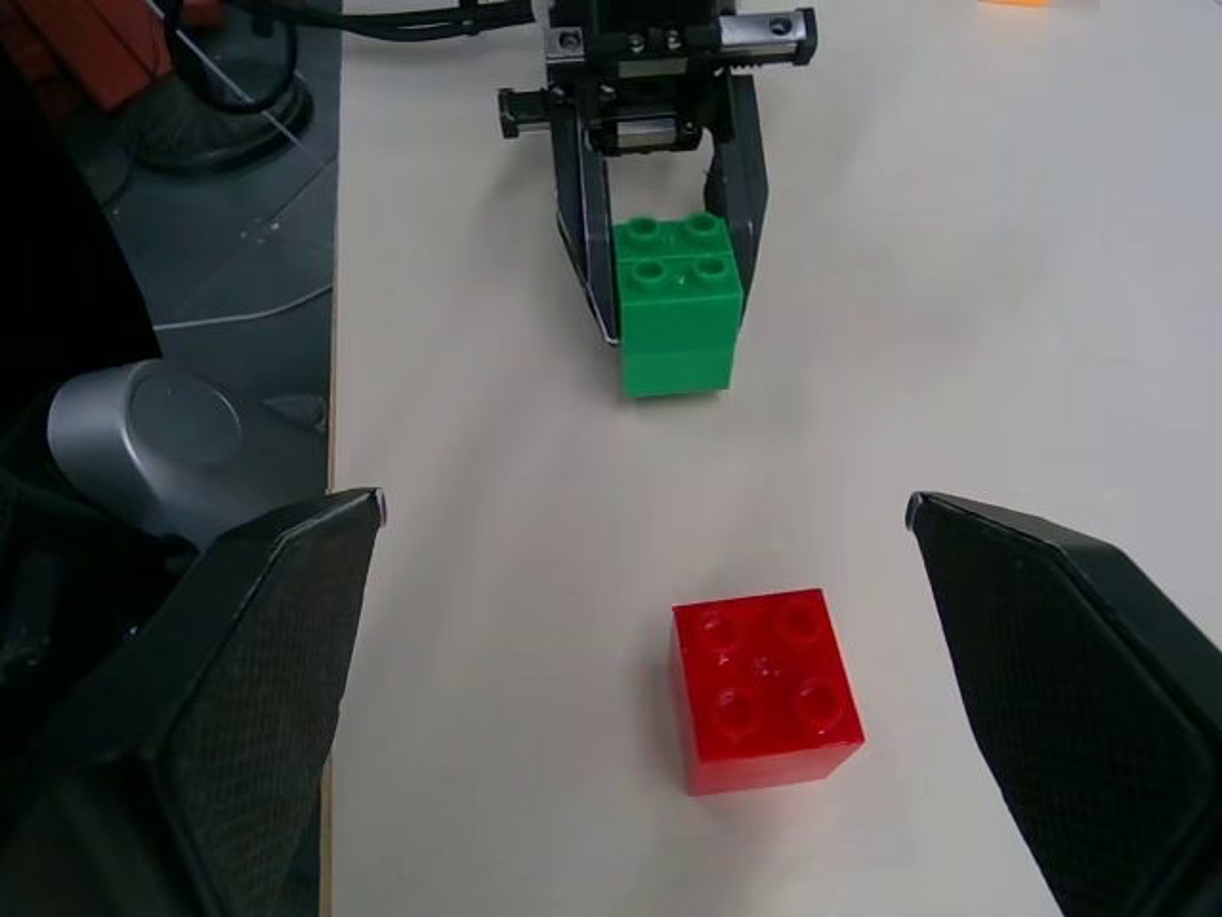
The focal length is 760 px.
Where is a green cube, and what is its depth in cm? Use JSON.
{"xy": [676, 306], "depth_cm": 18.5}
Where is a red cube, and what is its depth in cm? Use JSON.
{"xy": [762, 688], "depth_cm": 13.6}
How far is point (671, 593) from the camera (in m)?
0.18
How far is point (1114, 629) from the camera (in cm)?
6.4
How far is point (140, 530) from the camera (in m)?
0.35
